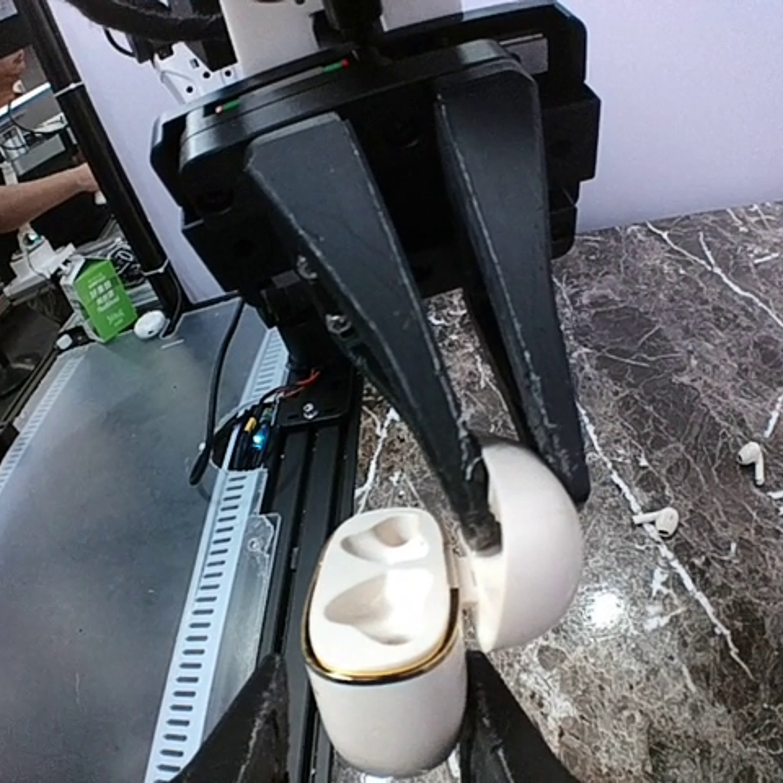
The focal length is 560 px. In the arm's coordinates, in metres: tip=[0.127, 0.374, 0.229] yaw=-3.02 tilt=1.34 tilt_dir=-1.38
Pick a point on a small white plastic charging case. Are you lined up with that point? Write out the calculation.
Small white plastic charging case: at (392, 591)
Where the gripper would land if lowered straight down: (373, 676)
Offset right in the picture ≈ 0.010 m
Offset up in the picture ≈ 0.002 m
Picture right, in the arm's axes = (cos(yaw), sin(yaw)) = (cos(-3.02), sin(-3.02)) = (-0.993, -0.121)
Picture up, in the arm's axes = (-sin(yaw), cos(yaw)) = (0.121, -0.993)
Move = offset right × picture right + offset up × picture up = 0.010 × (-0.993, -0.121) + 0.002 × (0.121, -0.993) = (-0.010, -0.003) m
Target = tip + move = (0.127, 0.374) + (-0.010, -0.003) = (0.117, 0.371) m
Distance to move = √((-0.010)² + (-0.003)²) = 0.010 m
Lined up (within 0.02 m)? 0.010 < 0.02, so yes
